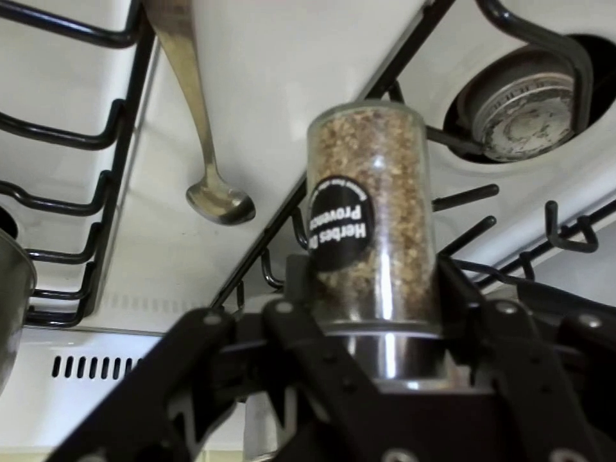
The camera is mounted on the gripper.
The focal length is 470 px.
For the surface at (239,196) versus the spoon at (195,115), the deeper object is the surface at (239,196).
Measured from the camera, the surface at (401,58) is 0.23 metres away.
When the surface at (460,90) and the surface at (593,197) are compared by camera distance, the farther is the surface at (593,197).
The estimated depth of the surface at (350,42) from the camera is 0.22 metres.
